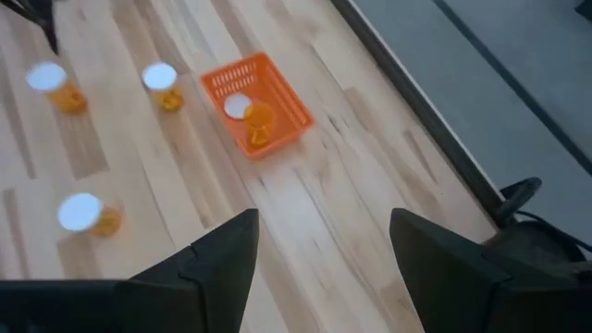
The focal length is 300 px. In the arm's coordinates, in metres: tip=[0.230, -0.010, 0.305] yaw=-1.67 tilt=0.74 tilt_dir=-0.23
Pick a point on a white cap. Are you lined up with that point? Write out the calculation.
White cap: at (80, 207)
Spot straight below the gripper: (277, 266)
Offset right in the image ~ -0.233 m
Offset up in the image ~ 0.060 m
Image right, in the arm's axes = (cos(yaw), sin(yaw)) = (cos(-1.67), sin(-1.67)) = (-0.099, -0.995)
Image up, in the arm's axes = (-sin(yaw), cos(yaw)) = (0.995, -0.099)
Move = offset right * image right + offset up * image up = -0.233 * (-0.099, -0.995) + 0.060 * (0.995, -0.099) = (0.083, 0.226) m
Goal = tip + move = (0.230, -0.010) + (0.083, 0.226) = (0.313, 0.216) m
Distance to move = sqrt(0.083**2 + 0.226**2) = 0.241 m
Lined up (within 0.02 m)? 0.241 >= 0.02, so no
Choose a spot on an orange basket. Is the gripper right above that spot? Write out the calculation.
Orange basket: at (252, 78)
Spot straight below the gripper: (277, 266)
Offset right in the image ~ -0.050 m
Offset up in the image ~ 0.298 m
Image right, in the arm's axes = (cos(yaw), sin(yaw)) = (cos(-1.67), sin(-1.67)) = (-0.099, -0.995)
Image up, in the arm's axes = (-sin(yaw), cos(yaw)) = (0.995, -0.099)
Move = offset right * image right + offset up * image up = -0.050 * (-0.099, -0.995) + 0.298 * (0.995, -0.099) = (0.301, 0.020) m
Goal = tip + move = (0.230, -0.010) + (0.301, 0.020) = (0.531, 0.010) m
Distance to move = sqrt(0.301**2 + 0.020**2) = 0.302 m
Lined up (within 0.02 m)? 0.302 >= 0.02, so no
